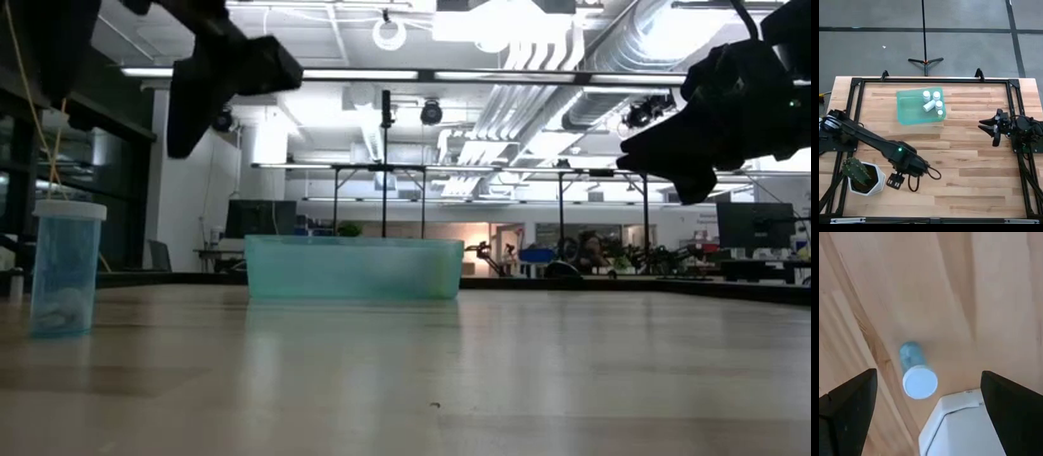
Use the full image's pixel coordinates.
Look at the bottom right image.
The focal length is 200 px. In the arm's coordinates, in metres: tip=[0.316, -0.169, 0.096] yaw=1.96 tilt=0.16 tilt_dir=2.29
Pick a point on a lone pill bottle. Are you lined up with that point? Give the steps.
Lone pill bottle: at (915, 370)
Going straight down, the gripper lands at: (909, 335)
Offset right in the image ≈ -0.002 m
Offset up in the image ≈ -0.013 m
Image right, in the arm's axes = (cos(yaw), sin(yaw)) = (cos(1.96), sin(1.96)) = (-0.379, 0.925)
Image up, in the arm's axes = (-sin(yaw), cos(yaw)) = (-0.925, -0.379)
Move = offset right · image right + offset up · image up = -0.002 · (-0.379, 0.925) + (-0.013) · (-0.925, -0.379) = (0.013, 0.003) m
Goal = tip + move = (0.316, -0.169) + (0.013, 0.003) = (0.329, -0.166) m
Distance to move = √(0.013² + 0.003²) = 0.013 m
Lined up (within 0.02 m)? 0.013 < 0.02, so yes
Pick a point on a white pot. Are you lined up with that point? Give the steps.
White pot: at (962, 425)
Going straight down, the gripper lands at: (909, 335)
Offset right in the image ≈ 0.050 m
Offset up in the image ≈ -0.090 m
Image right, in the arm's axes = (cos(yaw), sin(yaw)) = (cos(1.96), sin(1.96)) = (-0.379, 0.925)
Image up, in the arm's axes = (-sin(yaw), cos(yaw)) = (-0.925, -0.379)
Move = offset right · image right + offset up · image up = 0.050 · (-0.379, 0.925) + (-0.090) · (-0.925, -0.379) = (0.064, 0.080) m
Goal = tip + move = (0.316, -0.169) + (0.064, 0.080) = (0.380, -0.089) m
Distance to move = √(0.064² + 0.080²) = 0.102 m
Lined up (within 0.02 m)? 0.102 ≥ 0.02, so no
